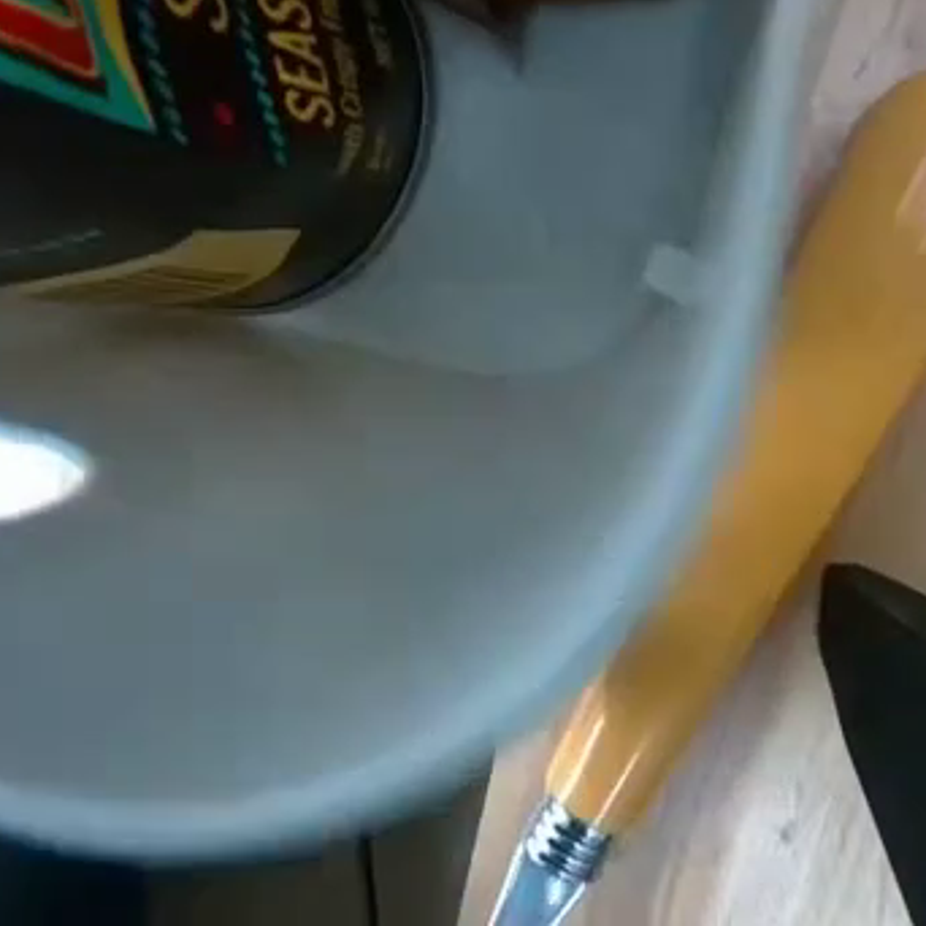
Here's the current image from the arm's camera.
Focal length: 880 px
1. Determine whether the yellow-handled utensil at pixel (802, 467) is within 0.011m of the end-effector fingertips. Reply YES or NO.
NO
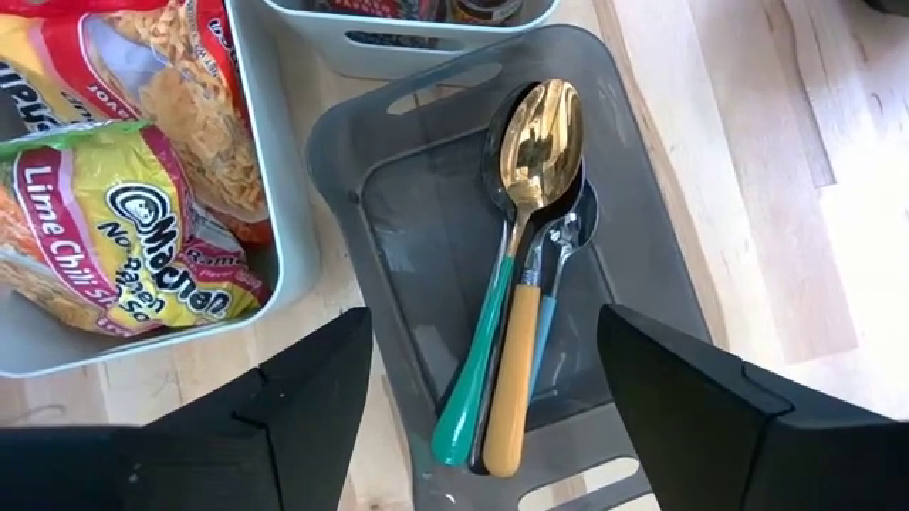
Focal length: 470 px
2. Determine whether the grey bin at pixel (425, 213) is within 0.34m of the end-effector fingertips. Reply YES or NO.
YES
